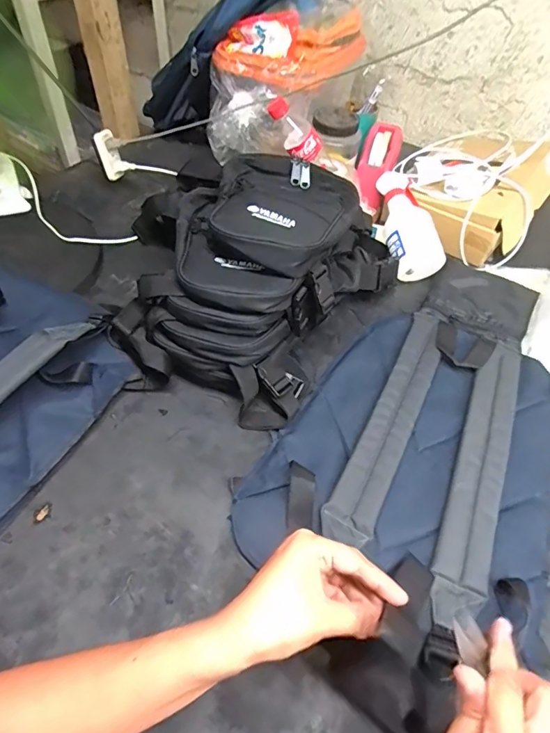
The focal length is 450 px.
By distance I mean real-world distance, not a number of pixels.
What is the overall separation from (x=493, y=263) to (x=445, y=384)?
31.0cm

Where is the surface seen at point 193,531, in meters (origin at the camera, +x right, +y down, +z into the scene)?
(-0.085, 0.174, 0.477)

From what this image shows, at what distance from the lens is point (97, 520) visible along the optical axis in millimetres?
477

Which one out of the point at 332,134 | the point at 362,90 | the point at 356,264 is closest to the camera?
the point at 356,264

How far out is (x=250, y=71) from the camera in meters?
0.795

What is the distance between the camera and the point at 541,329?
0.658m

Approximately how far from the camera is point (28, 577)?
438 millimetres

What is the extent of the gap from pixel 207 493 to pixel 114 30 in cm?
105.5

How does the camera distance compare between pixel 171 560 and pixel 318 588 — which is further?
pixel 171 560

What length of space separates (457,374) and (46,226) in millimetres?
674

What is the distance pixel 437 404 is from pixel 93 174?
32.09 inches

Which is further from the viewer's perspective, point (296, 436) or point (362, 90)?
point (362, 90)

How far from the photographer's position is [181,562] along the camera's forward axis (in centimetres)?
45.9

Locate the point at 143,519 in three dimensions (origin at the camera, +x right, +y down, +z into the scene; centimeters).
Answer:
(-13.9, 16.2, 48.1)

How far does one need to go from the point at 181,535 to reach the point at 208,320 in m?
0.241

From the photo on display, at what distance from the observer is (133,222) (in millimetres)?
786

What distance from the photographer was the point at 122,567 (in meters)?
0.451

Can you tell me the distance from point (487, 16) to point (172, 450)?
3.418ft

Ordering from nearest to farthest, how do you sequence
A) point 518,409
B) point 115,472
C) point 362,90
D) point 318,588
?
point 318,588 < point 115,472 < point 518,409 < point 362,90

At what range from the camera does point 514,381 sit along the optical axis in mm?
605

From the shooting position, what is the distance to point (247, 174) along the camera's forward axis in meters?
0.658

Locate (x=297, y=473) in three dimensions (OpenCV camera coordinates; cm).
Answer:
(2.5, 11.6, 49.2)

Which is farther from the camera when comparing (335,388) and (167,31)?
(167,31)
